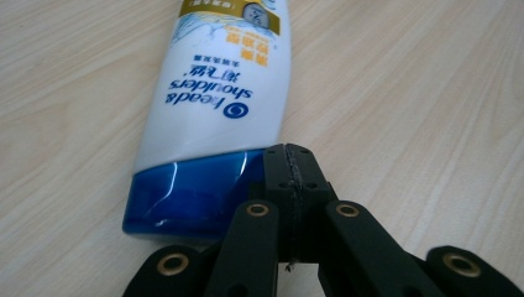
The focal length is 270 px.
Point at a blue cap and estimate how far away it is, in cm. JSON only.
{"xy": [188, 194], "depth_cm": 10.5}
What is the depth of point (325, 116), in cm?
14.8
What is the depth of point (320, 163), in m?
0.136
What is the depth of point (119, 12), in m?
0.169
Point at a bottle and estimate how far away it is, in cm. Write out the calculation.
Pixel: (219, 103)
Edge pixels: (152, 102), (277, 135)
Apparent span = sqrt((277 - 152)^2 + (135 - 102)^2) = 129 px
Physical span ≈ 5.9 cm
Depth = focal length * physical span / apparent span = 270 * 5.9 / 129 = 12.3 cm
